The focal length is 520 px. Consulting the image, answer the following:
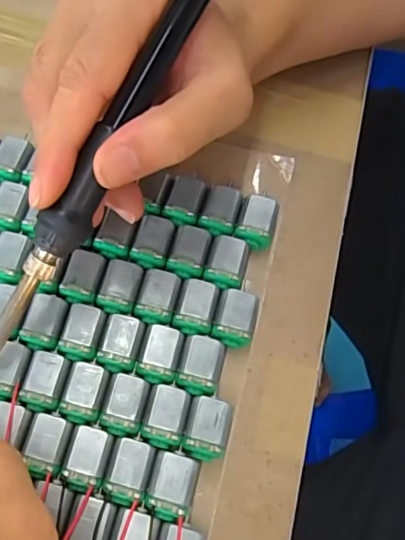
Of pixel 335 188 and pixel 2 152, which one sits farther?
pixel 335 188

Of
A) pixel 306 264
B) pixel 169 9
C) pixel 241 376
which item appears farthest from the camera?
pixel 306 264

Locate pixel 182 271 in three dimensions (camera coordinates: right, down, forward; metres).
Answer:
(-0.011, 0.001, 0.260)

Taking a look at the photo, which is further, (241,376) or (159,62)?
(241,376)

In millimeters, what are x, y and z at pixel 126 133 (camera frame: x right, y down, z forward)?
(-28, -50, 189)

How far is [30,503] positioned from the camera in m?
0.167

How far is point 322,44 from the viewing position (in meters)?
0.291

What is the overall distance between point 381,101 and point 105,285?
0.338 meters

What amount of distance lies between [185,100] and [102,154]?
39mm

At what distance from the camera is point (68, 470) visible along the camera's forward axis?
21.8 cm

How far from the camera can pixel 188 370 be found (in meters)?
0.241

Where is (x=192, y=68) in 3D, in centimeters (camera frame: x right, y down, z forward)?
(-0.5, -8.0, 21.1)

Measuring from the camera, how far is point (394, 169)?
1.559 feet

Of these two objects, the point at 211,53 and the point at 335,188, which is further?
the point at 335,188

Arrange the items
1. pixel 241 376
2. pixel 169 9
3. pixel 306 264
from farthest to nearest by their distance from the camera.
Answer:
pixel 306 264
pixel 241 376
pixel 169 9

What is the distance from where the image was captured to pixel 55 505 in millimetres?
213

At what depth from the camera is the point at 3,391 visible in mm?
227

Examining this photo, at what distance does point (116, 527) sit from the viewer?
0.215 meters

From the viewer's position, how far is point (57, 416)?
0.745ft

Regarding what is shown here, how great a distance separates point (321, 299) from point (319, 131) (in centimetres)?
10.5

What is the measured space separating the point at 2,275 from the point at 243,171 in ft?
0.471

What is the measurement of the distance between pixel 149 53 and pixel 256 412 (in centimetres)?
16.5
